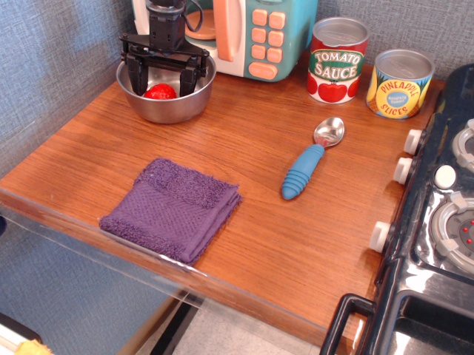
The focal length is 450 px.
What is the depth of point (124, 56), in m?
0.521
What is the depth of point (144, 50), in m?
0.529
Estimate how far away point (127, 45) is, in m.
0.515
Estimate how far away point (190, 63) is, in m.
0.510
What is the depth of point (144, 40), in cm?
50.9
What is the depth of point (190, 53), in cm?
49.9
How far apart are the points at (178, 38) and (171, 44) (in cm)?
1.7
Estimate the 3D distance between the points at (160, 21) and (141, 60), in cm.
5.9
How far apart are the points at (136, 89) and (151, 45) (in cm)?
6.2
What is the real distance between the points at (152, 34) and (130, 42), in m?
0.032
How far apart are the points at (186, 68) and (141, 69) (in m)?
0.059
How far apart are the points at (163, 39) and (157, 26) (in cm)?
1.5
